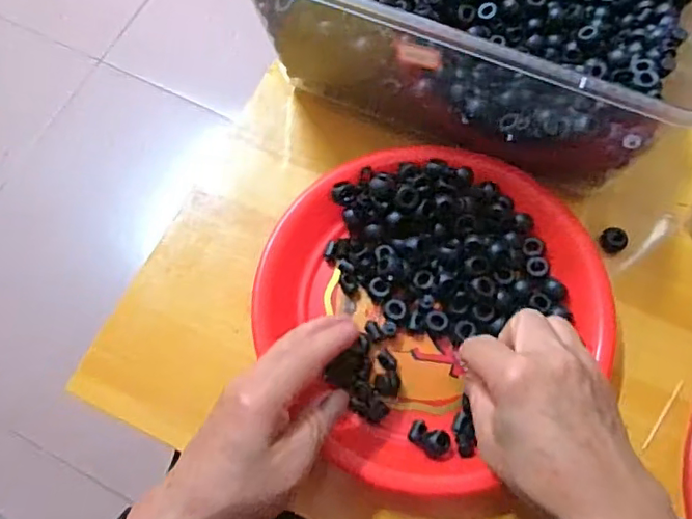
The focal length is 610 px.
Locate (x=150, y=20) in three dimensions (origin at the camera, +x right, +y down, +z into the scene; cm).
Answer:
(-39.5, -48.5, 123.1)

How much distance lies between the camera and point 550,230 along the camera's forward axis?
1.377 ft

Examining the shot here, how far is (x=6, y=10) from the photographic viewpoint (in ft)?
5.069

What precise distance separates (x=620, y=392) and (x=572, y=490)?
14.5cm

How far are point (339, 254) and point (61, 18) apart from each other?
1.569 meters

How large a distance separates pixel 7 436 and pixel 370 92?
950mm

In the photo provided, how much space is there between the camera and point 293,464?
31.2 cm

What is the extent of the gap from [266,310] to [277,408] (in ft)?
0.334

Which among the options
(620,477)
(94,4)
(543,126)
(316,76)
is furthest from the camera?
(94,4)

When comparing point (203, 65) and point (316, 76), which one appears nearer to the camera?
point (316, 76)

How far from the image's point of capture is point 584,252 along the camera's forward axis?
1.333 ft

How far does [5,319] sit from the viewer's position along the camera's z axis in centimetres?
105.4

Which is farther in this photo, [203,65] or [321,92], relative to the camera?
[203,65]

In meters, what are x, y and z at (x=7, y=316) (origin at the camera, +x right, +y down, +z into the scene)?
(-0.588, 0.098, 1.056)

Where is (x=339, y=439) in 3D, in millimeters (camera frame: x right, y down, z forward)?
(-4, 110, 372)

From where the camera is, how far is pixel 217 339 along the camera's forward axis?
425 millimetres

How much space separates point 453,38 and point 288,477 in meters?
0.247

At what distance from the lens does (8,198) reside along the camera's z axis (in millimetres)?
1048

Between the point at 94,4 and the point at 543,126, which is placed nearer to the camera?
the point at 543,126

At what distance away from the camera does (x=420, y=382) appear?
40.3 cm

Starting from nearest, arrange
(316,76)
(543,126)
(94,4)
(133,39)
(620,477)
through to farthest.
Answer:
1. (620,477)
2. (543,126)
3. (316,76)
4. (133,39)
5. (94,4)

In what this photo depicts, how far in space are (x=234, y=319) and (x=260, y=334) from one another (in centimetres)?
4.1

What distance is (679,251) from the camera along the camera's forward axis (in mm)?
438
